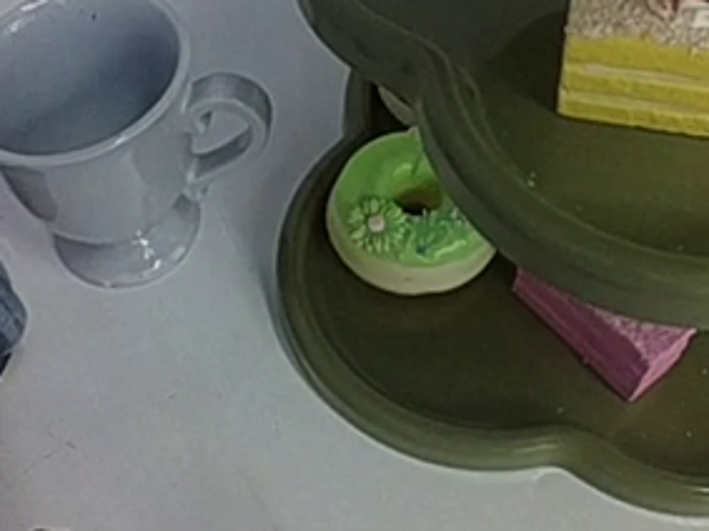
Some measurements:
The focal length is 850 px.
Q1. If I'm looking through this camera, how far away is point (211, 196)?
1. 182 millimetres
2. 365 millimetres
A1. 2

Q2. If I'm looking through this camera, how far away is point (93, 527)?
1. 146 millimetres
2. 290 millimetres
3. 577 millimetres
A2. 2

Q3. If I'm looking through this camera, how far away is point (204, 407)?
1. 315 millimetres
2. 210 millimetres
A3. 1

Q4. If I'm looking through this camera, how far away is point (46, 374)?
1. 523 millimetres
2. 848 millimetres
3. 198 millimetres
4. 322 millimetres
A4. 4

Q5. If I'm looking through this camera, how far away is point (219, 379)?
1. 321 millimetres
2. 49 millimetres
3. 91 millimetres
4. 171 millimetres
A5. 1

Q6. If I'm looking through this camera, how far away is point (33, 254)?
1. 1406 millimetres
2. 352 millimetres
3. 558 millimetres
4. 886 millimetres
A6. 2

